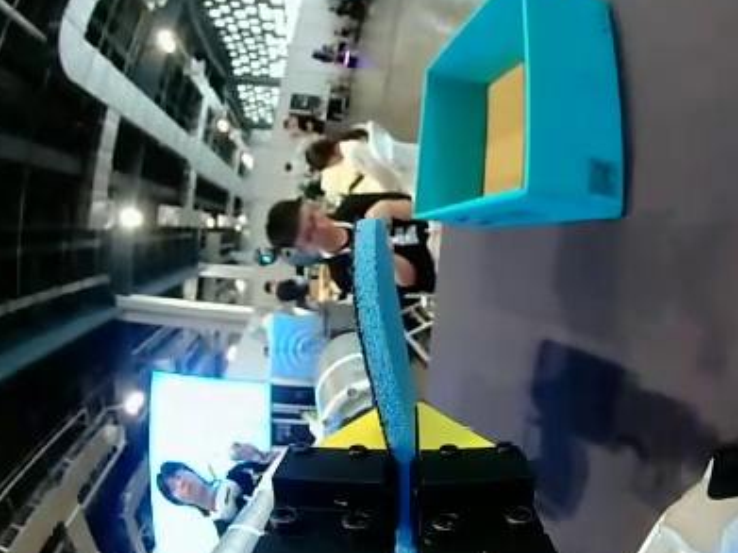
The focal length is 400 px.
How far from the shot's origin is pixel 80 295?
5.42 meters

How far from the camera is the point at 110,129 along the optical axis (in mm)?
5274

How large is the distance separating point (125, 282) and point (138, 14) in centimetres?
490.2

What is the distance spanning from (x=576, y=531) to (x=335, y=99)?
763.1cm

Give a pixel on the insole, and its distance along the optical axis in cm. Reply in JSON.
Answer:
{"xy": [374, 308], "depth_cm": 9.6}

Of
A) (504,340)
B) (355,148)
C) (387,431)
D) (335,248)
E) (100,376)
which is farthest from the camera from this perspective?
(100,376)

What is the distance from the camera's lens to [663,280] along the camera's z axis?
319 millimetres

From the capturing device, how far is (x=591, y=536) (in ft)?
1.16

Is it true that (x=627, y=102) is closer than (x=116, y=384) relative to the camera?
Yes

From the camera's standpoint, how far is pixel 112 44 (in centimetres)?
473.3

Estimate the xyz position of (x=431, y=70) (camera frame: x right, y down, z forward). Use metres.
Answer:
(0.112, -0.389, 0.674)

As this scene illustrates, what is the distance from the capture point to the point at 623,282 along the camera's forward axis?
1.237 ft

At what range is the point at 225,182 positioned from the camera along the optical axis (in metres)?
7.74

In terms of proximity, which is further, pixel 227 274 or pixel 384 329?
pixel 227 274

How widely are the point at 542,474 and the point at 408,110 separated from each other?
4.07 meters

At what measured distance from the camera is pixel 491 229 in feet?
2.29

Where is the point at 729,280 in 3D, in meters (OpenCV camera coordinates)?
(0.310, 0.007, 0.238)

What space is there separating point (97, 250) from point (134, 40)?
3809 millimetres
